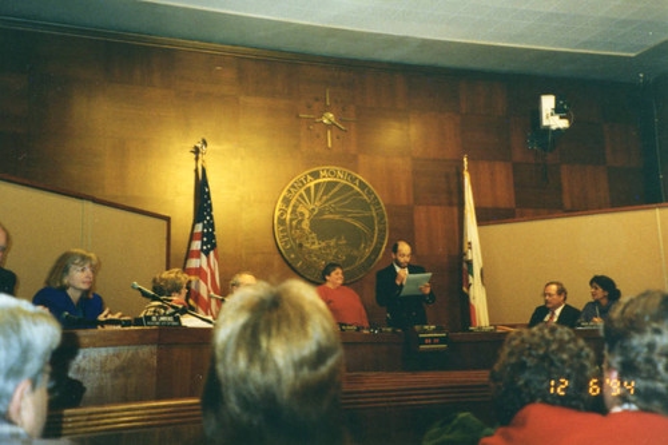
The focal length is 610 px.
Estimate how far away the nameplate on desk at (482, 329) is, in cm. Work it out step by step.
Edges: (469, 329), (496, 329)
Physical span across the view ~ 19.0 cm
Span in the image = 496 - 469 = 27 px
Depth = focal length * physical span / span in the image = 610 * 19.0 / 27 = 429.3 cm
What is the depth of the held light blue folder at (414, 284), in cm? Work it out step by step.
Edges: (400, 295), (431, 273)
Physical span across the view ~ 29.3 cm
Span in the image = sqrt((431 - 400)**2 + (295 - 273)**2) = 38 px
Depth = focal length * physical span / span in the image = 610 * 29.3 / 38 = 470.3 cm
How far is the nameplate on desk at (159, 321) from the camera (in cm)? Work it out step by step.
Edges: (142, 320), (180, 321)
Physical span across the view ~ 20.2 cm
Span in the image = sqrt((180 - 142)**2 + (321 - 320)**2) = 38 px
Depth = focal length * physical span / span in the image = 610 * 20.2 / 38 = 324.3 cm
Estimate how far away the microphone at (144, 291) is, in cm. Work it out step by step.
Edges: (130, 284), (160, 301)
Physical span across the view ~ 16.8 cm
Span in the image = sqrt((160 - 130)**2 + (301 - 284)**2) = 34 px
Depth = focal length * physical span / span in the image = 610 * 16.8 / 34 = 301.4 cm
